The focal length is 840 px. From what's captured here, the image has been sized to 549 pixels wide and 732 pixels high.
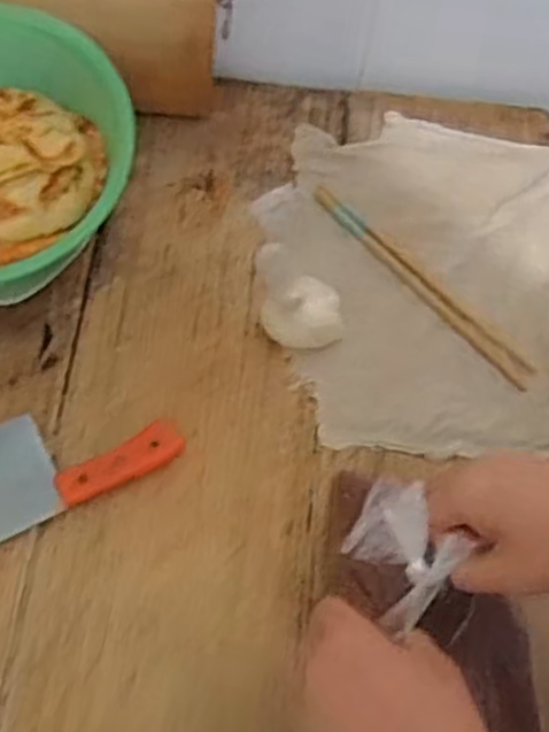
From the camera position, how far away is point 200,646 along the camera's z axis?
582 mm

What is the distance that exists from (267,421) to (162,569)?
0.448ft

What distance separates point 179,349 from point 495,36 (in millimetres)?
409

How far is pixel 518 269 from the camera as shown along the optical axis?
728mm

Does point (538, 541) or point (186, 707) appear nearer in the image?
point (538, 541)

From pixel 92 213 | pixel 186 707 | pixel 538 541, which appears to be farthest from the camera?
pixel 92 213

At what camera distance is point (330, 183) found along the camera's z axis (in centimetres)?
73.5

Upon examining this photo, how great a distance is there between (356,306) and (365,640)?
0.322m

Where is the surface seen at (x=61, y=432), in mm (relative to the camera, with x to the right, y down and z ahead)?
(-162, 51, 630)

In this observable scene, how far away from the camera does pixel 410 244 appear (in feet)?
2.381

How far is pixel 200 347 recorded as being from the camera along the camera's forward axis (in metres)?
0.670

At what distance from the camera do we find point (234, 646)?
1.916ft

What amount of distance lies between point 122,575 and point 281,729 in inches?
5.94

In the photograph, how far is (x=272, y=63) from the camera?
806 mm

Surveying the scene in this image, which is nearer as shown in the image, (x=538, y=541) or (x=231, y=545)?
(x=538, y=541)

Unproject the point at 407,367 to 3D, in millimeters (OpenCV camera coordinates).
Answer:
(104, 1, 679)

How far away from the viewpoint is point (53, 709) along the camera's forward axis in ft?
1.829

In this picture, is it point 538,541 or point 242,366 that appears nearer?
point 538,541

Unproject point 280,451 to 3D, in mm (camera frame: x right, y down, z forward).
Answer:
(4, 65, 645)

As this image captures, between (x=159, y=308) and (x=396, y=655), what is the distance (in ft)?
1.167

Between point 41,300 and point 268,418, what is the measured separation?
20.9cm

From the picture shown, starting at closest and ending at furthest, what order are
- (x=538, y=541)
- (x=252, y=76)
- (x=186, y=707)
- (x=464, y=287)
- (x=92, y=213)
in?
1. (x=538, y=541)
2. (x=186, y=707)
3. (x=92, y=213)
4. (x=464, y=287)
5. (x=252, y=76)

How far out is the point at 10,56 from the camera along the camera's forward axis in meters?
0.657
